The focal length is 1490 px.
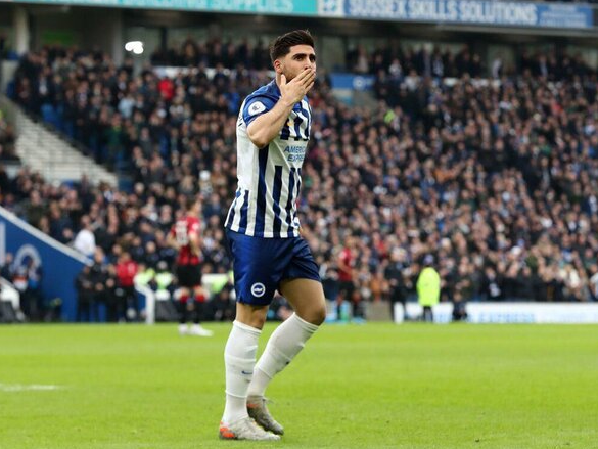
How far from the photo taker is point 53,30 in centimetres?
5016

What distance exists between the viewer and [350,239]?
3733cm

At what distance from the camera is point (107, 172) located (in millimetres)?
41195

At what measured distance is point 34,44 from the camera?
4962 centimetres

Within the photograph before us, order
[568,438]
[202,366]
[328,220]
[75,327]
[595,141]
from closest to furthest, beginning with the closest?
[568,438]
[202,366]
[75,327]
[328,220]
[595,141]

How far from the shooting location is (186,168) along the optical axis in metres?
39.1

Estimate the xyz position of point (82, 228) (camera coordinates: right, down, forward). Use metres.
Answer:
(-5.12, 0.10, 35.20)

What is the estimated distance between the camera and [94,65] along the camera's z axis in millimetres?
43061

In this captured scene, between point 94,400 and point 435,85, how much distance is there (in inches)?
1575

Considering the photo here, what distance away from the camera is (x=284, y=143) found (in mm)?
8390

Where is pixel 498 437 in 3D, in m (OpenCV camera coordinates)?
(1.13, 1.21, 8.49)

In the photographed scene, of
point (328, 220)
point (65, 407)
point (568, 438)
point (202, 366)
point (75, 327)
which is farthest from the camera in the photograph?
point (328, 220)

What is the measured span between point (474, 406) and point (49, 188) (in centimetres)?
2641

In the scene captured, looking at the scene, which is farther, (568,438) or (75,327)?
(75,327)

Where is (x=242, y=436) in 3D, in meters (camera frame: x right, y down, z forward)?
(-0.31, 1.19, 8.35)

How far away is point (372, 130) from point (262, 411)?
3678 cm

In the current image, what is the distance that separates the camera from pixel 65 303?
34.0 m

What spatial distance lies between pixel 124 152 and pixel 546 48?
74.2ft

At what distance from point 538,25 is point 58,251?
25.8 m

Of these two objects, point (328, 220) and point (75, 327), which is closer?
point (75, 327)

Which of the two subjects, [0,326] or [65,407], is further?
[0,326]

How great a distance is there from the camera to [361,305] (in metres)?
36.5

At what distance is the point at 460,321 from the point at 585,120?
52.5 feet
